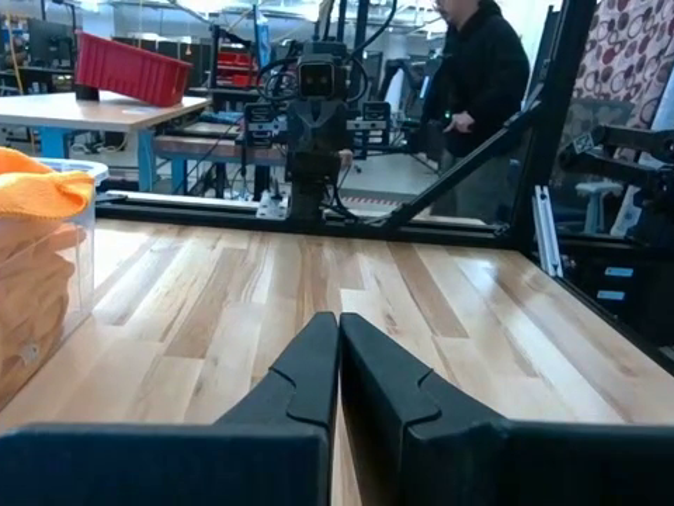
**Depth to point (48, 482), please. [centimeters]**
3.3 centimeters

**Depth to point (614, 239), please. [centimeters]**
83.9 centimeters

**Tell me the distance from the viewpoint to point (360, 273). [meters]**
0.625 meters

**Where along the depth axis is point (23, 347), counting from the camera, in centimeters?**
32.9 centimeters

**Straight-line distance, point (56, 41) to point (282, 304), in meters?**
4.318 meters

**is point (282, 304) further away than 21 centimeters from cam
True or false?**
True

